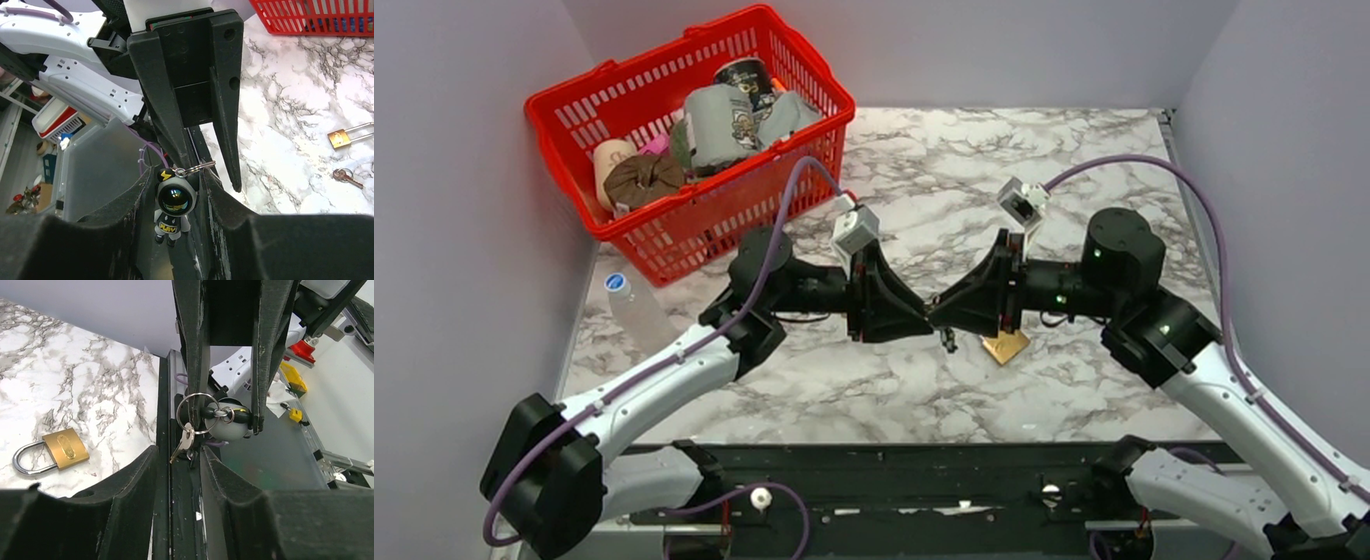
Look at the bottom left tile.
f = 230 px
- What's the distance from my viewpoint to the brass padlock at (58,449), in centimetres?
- about 36.9 cm
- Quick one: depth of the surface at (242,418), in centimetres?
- about 11.5 cm
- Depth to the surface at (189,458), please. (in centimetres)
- about 49.7 cm
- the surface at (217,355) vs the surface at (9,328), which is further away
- the surface at (217,355)
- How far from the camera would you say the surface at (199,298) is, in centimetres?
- about 11.5 cm
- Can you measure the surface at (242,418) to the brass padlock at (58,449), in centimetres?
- about 35.1 cm
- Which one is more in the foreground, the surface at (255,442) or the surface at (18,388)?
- the surface at (18,388)
